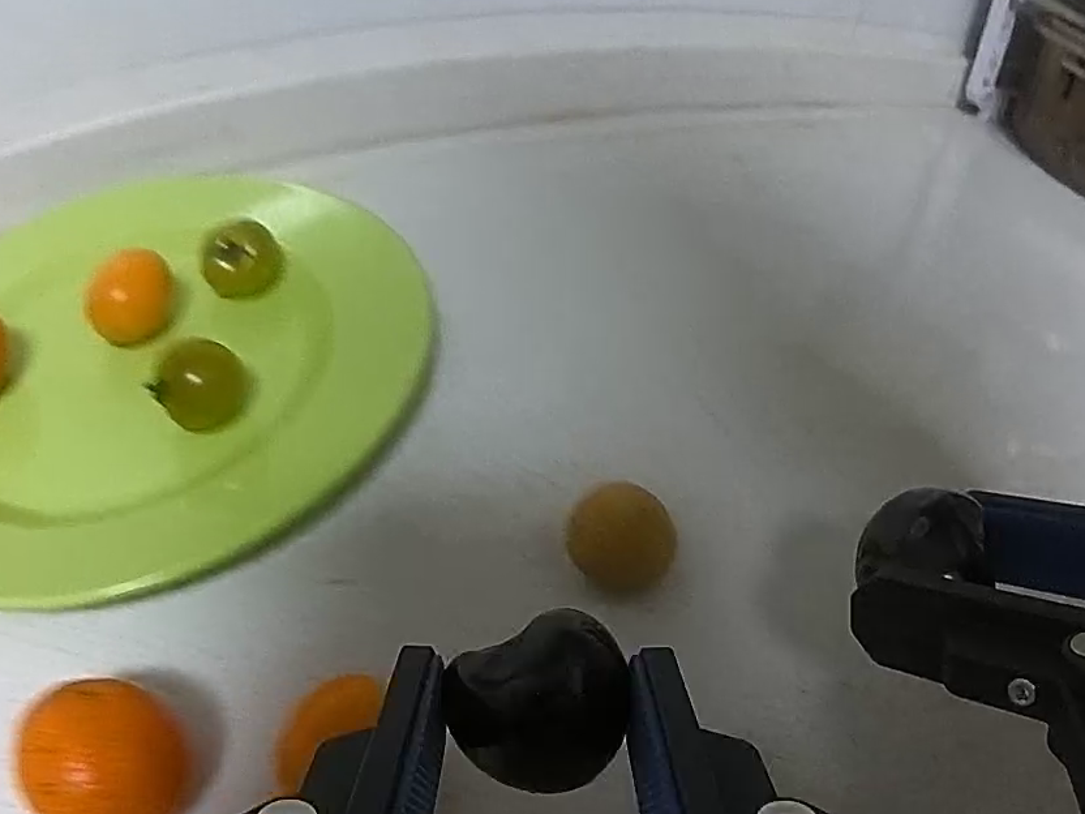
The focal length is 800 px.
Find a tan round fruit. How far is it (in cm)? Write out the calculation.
Location: (620, 538)
Endpoints: (579, 497), (663, 581)
Size in pixels = √((663 - 579)² + (581 - 497)²) = 119 px
Physical size ≈ 3.0 cm
Depth = focal length × physical size / size in pixels = 800 × 3.0 / 119 = 20.2 cm
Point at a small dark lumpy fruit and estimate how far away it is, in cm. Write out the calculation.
Location: (539, 720)
Endpoints: (460, 750), (629, 667)
Size in pixels = √((629 - 460)² + (750 - 667)²) = 188 px
Physical size ≈ 2.7 cm
Depth = focal length × physical size / size in pixels = 800 × 2.7 / 188 = 11.5 cm
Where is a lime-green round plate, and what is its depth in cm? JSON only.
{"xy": [50, 548], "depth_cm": 18.6}
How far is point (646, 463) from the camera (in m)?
0.240
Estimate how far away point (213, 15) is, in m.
0.308
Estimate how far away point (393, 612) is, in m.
0.199
